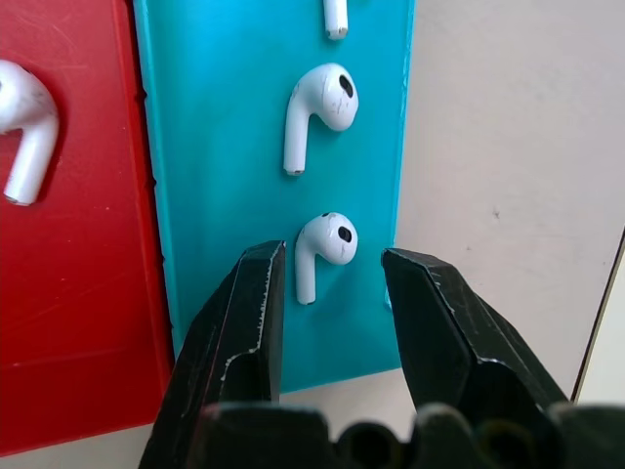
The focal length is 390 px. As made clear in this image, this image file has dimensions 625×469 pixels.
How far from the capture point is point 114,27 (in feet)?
0.282

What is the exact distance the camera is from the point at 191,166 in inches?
3.94

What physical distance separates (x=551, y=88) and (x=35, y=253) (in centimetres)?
17.5

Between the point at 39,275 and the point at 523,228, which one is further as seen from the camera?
the point at 523,228

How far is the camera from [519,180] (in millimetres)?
148

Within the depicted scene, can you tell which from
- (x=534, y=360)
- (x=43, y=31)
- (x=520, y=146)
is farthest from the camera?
(x=520, y=146)

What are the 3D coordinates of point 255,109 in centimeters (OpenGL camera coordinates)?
(-1.4, 3.2, -10.2)

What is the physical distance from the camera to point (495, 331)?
65 mm

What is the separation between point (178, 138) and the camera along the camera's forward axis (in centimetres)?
9.7

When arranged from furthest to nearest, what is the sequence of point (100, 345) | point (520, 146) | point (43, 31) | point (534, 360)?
point (520, 146) → point (100, 345) → point (43, 31) → point (534, 360)

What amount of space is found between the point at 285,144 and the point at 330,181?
0.058ft

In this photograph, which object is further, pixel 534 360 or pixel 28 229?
pixel 28 229

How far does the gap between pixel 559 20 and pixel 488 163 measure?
0.054 metres

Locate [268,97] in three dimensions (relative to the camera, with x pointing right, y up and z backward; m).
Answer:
(-0.011, 0.035, -0.102)

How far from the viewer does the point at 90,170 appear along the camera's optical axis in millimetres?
94

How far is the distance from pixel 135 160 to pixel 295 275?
0.054 meters

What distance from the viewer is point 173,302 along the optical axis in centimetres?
10.3

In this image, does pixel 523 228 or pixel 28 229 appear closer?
pixel 28 229

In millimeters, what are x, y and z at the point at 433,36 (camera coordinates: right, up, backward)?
(38, 58, -117)

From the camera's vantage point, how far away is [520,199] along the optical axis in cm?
15.1

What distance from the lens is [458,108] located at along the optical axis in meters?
0.129

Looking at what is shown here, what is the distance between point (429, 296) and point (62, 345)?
0.322 ft

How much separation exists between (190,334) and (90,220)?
53 mm
